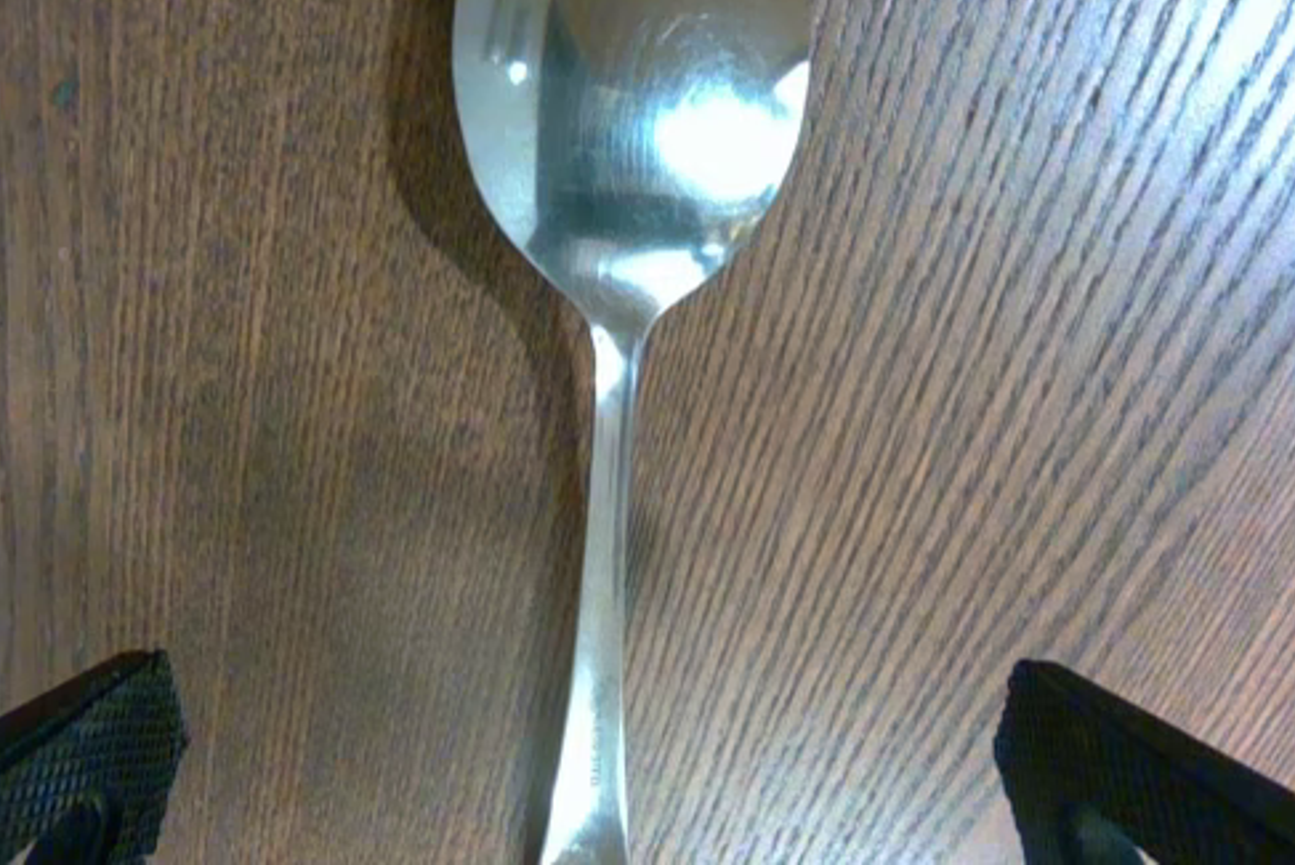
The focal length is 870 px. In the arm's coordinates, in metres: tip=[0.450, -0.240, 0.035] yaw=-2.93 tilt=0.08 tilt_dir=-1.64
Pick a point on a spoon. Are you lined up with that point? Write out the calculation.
Spoon: at (628, 3)
Going straight down, the gripper lands at: (577, 522)
Offset right in the image ≈ 0.005 m
Offset up in the image ≈ 0.072 m
Image right, in the arm's axes = (cos(yaw), sin(yaw)) = (cos(-2.93), sin(-2.93)) = (-0.978, -0.210)
Image up, in the arm's axes = (-sin(yaw), cos(yaw)) = (0.210, -0.978)
Move = offset right * image right + offset up * image up = 0.005 * (-0.978, -0.210) + 0.072 * (0.210, -0.978) = (0.010, -0.071) m
Goal = tip + move = (0.450, -0.240) + (0.010, -0.071) = (0.460, -0.311) m
Distance to move = sqrt(0.010^2 + (-0.071)^2) = 0.072 m
Lined up (within 0.02 m)? 0.072 >= 0.02, so no
